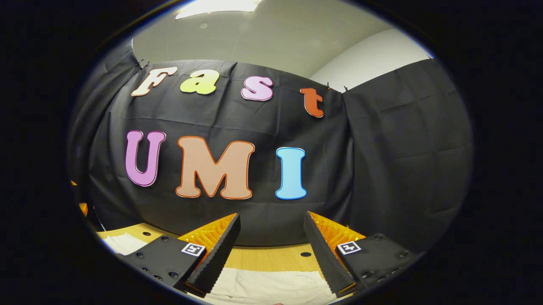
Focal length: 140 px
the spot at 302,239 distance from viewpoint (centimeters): 60.8
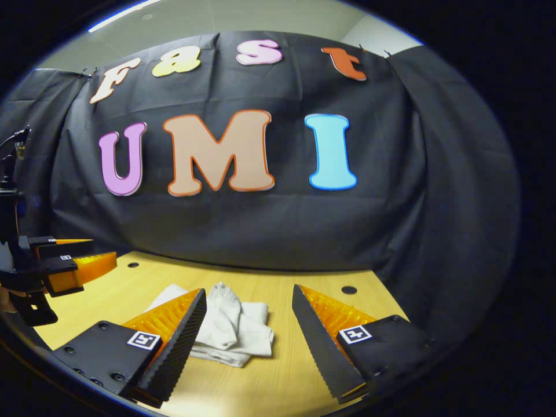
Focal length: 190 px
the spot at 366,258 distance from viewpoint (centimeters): 62.7
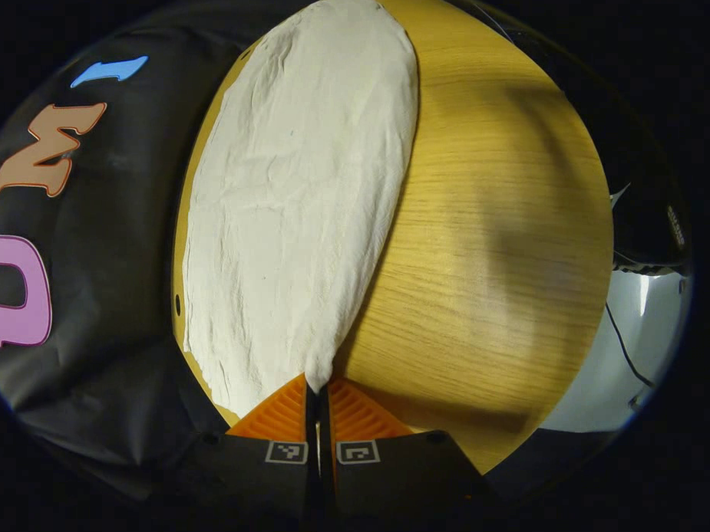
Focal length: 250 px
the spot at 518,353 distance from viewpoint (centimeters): 7.4
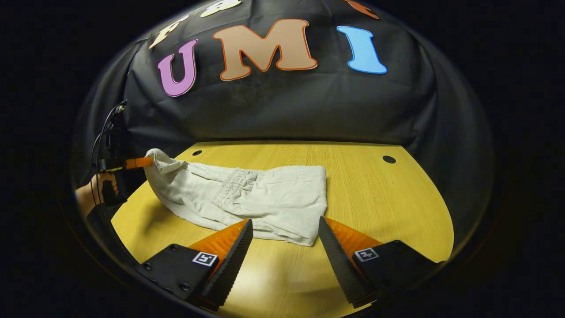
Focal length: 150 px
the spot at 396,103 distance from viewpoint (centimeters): 39.0
